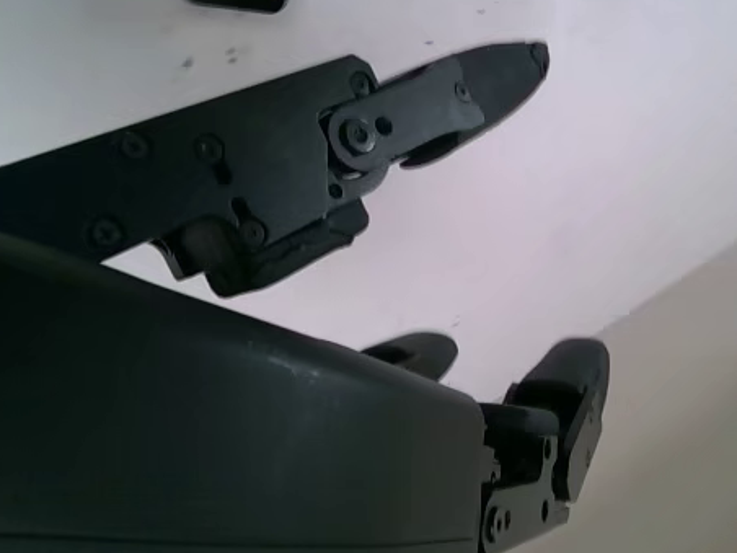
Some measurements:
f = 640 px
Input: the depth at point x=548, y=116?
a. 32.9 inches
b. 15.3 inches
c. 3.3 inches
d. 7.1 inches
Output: b.
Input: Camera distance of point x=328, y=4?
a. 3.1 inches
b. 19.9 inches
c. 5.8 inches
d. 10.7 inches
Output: d.
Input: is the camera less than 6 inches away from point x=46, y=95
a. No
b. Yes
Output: a.
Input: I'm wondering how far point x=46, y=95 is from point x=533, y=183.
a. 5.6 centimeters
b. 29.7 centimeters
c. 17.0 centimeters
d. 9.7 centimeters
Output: b.
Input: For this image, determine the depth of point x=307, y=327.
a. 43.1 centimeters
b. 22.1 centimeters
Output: a.
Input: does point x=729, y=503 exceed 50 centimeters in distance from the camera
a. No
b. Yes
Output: b.
